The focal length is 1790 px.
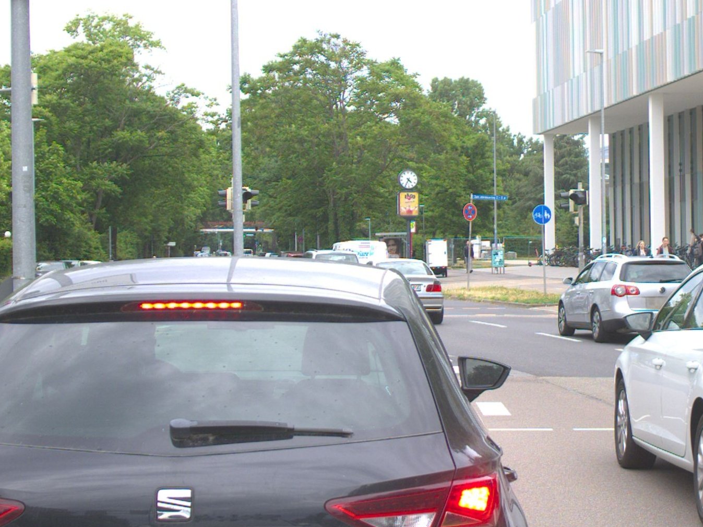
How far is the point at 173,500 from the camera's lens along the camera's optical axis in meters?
4.09

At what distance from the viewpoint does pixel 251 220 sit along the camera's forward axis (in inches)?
1827

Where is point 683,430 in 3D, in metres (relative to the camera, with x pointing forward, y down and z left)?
(10.19, 0.95, -1.90)

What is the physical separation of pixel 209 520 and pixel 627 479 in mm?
7890

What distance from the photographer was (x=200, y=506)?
4130 mm

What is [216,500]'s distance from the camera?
4106 mm

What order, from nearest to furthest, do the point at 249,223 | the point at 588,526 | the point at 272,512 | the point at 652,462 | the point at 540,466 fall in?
the point at 272,512, the point at 588,526, the point at 652,462, the point at 540,466, the point at 249,223

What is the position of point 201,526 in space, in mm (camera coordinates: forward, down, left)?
(4045, 591, 339)

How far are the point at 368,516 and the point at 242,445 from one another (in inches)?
13.4

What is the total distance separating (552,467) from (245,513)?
8388mm

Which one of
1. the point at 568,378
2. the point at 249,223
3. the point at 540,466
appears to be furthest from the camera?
the point at 249,223

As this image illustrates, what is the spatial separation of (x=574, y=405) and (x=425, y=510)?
13275 mm

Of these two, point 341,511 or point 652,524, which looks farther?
point 652,524

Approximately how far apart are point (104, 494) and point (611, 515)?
6.25m

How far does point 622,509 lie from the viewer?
10257 mm

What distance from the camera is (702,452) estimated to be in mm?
9593

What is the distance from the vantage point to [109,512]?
3.99 metres

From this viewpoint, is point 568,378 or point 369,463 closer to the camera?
point 369,463

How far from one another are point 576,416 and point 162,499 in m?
12.3

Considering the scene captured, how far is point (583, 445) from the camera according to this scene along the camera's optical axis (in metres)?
13.7

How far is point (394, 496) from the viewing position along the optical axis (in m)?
4.14

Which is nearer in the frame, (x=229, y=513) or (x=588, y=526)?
(x=229, y=513)

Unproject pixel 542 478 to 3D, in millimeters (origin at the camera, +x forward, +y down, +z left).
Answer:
(11596, 1389, -1241)
